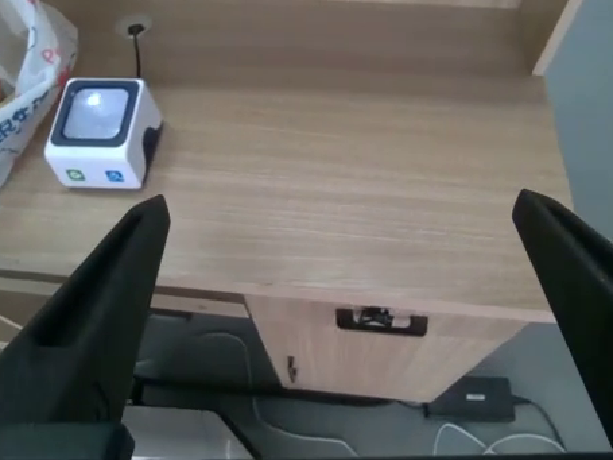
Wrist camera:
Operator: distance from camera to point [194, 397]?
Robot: 41.9 inches.
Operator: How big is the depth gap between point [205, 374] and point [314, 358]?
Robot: 14.3 inches.
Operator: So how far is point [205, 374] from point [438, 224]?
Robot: 32.3 inches.
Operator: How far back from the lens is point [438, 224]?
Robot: 18.6 inches.
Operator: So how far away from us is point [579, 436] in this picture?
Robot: 40.1 inches.
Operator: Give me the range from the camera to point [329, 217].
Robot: 18.8 inches.
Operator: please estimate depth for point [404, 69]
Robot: 23.5 inches.
